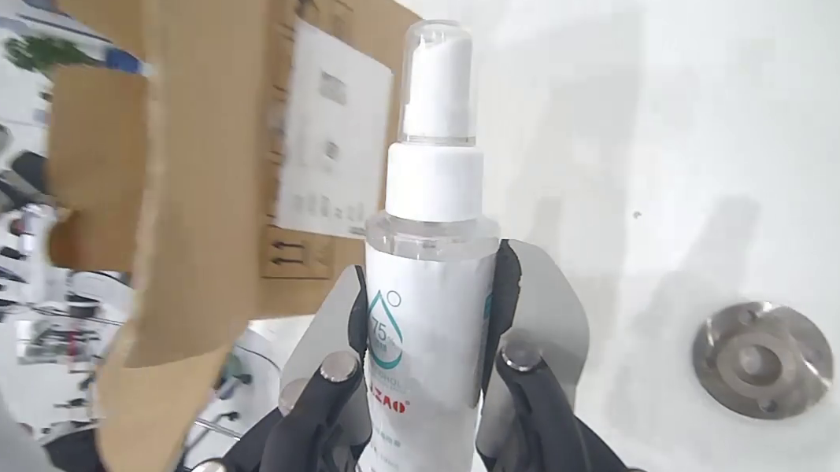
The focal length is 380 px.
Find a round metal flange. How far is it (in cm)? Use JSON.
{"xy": [760, 357], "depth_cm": 15.8}
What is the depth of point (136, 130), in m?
0.36
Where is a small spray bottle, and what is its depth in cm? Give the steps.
Pixel: (432, 245)
Edge pixels: (365, 259), (493, 263)
Apparent size = sqrt((493 - 365)^2 + (263 - 259)^2) = 128 px
Real size: about 3.4 cm
Depth = focal length * real size / apparent size = 380 * 3.4 / 128 = 10.1 cm
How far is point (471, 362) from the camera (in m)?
0.11
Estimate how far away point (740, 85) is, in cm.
17.3
